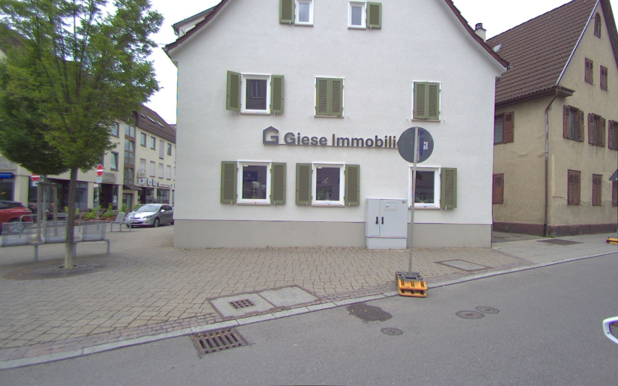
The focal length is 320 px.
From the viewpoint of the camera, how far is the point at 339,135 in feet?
30.8

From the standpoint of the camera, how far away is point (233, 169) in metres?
9.16

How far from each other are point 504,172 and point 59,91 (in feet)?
53.7

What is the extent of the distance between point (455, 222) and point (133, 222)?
58.0ft

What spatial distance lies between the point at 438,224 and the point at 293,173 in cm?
466

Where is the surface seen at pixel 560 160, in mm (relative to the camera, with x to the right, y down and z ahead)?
(10662, -1428, 13575)

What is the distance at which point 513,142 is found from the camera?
47.1 feet

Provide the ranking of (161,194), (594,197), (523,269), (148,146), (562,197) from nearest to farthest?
(523,269)
(562,197)
(594,197)
(148,146)
(161,194)

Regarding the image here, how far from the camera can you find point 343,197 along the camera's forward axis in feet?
30.8

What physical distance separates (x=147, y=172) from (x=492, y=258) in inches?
1499

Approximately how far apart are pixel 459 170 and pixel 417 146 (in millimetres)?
5142

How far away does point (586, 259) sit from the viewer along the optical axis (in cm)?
813

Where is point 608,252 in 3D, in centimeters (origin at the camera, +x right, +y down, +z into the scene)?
(882, 162, 941)

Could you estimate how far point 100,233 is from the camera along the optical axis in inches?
315

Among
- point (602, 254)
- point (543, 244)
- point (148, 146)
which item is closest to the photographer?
point (602, 254)

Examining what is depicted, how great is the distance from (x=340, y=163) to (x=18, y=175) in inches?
917

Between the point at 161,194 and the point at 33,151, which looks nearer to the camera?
the point at 33,151

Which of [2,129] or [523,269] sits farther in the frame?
[2,129]

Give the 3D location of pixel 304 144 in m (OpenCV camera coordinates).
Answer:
(-0.20, -1.46, 9.38)

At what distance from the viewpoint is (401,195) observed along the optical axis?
31.5 feet

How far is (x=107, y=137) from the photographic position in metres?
6.89

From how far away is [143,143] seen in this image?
36439 mm

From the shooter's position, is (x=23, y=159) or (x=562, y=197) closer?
(x=23, y=159)
